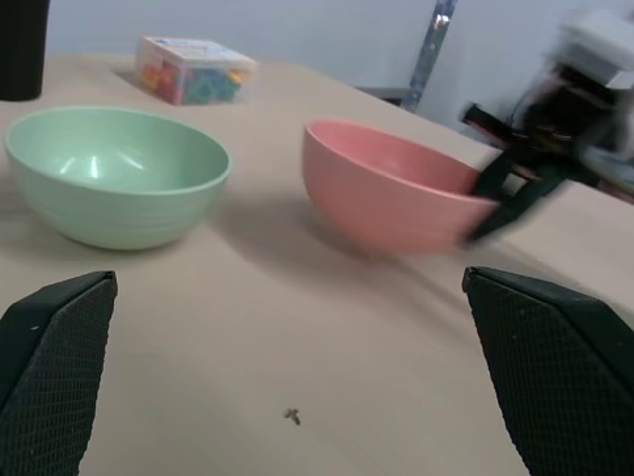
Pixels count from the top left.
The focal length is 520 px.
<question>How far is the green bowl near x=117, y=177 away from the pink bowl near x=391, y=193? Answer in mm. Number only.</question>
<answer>184</answer>
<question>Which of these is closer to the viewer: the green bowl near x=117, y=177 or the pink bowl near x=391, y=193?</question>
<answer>pink bowl</answer>
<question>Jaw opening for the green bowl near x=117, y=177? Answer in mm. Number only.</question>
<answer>113</answer>
